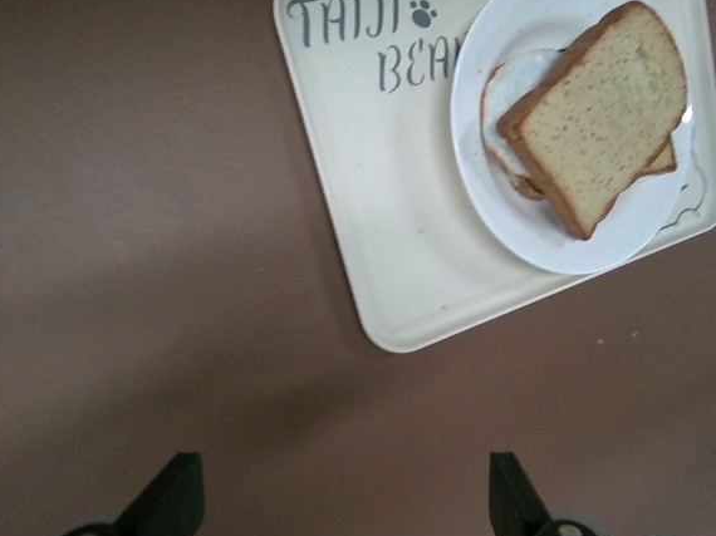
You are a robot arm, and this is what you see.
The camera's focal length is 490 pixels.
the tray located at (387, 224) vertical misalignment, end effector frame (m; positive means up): 0.09
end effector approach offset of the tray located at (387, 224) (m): 0.19
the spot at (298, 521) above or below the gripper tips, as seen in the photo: below
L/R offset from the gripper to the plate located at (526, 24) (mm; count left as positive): -116
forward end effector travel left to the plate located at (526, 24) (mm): 200
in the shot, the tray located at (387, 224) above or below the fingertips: above
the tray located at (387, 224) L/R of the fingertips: right
